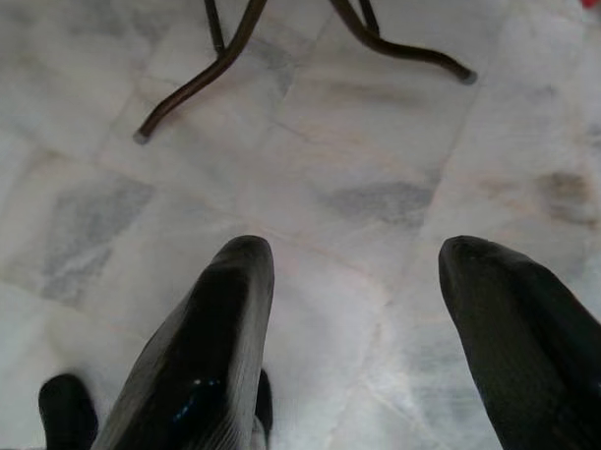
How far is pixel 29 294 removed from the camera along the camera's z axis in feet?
2.281

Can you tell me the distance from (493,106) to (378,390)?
58.2cm

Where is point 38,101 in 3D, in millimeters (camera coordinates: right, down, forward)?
(-553, -261, 825)

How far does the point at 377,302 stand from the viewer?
0.670m

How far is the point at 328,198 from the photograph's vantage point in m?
0.715

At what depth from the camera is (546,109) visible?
781mm

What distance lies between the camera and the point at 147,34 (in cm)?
84.1

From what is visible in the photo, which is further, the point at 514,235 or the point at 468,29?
the point at 468,29

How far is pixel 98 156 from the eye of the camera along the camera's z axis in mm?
769

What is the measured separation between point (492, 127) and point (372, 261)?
36.4 centimetres

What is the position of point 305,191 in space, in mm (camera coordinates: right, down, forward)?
(9, -62, 720)

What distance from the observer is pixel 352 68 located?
0.797 meters

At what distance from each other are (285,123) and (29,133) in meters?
0.533

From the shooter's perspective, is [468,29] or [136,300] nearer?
[136,300]

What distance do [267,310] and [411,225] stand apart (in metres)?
0.639

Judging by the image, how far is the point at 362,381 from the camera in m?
0.643

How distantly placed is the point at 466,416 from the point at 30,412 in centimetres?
71.0

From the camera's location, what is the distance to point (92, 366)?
663 millimetres

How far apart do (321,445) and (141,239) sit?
1.520 feet

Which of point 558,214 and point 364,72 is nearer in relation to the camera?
point 558,214

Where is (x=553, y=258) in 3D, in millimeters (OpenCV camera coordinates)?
(439, 59, 684)
